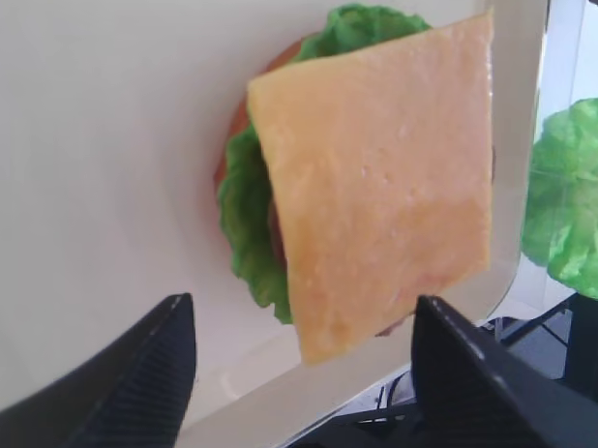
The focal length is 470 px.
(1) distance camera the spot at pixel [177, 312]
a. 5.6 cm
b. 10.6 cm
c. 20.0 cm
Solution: b. 10.6 cm
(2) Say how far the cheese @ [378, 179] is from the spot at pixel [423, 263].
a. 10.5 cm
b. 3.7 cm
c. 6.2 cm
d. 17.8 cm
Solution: b. 3.7 cm
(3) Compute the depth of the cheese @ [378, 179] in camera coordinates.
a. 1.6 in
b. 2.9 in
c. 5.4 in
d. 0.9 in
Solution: c. 5.4 in
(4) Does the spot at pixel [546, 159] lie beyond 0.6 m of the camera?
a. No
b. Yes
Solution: a. No
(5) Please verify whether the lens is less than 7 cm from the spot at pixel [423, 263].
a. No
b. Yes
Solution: a. No
